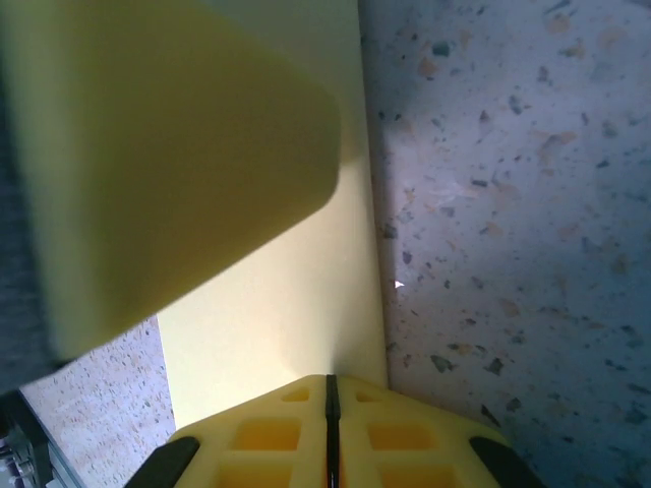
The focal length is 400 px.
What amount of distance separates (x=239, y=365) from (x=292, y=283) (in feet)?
0.129

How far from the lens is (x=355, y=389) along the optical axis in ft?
0.264

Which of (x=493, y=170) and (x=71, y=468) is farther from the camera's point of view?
(x=71, y=468)

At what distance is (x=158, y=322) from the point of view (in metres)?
0.141

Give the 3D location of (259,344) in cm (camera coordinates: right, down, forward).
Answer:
(-1.8, 2.6, 10.8)

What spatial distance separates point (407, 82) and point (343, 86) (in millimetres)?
12

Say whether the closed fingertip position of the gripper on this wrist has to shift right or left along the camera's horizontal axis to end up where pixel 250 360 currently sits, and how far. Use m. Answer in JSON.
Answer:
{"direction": "left", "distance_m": 0.023}

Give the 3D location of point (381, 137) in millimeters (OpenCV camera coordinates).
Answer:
(10, -20, 72)

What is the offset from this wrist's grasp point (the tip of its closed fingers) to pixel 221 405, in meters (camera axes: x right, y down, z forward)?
(-0.036, 0.017, 0.037)

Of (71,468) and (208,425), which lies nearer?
(208,425)

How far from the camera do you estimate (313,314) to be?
93 mm

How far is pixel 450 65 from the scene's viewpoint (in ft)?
0.203

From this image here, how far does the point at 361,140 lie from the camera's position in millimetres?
73

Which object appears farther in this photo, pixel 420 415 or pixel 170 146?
pixel 420 415

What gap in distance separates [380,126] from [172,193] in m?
0.046

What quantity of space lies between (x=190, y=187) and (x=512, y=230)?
0.049 meters

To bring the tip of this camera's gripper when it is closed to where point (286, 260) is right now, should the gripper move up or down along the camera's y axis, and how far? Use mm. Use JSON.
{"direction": "up", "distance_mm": 32}

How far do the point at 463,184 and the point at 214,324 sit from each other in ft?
0.283

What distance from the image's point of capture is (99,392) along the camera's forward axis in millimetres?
203

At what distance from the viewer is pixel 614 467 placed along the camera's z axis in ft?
0.199

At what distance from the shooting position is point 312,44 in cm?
7.3

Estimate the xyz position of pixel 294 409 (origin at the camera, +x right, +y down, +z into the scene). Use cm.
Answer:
(-0.6, 2.9, 7.2)

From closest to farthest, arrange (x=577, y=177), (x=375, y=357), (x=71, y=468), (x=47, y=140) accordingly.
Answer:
(x=47, y=140)
(x=577, y=177)
(x=375, y=357)
(x=71, y=468)

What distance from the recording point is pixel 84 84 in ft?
0.094

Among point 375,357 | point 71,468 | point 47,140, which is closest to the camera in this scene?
point 47,140

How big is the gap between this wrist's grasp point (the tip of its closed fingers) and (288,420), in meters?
0.025
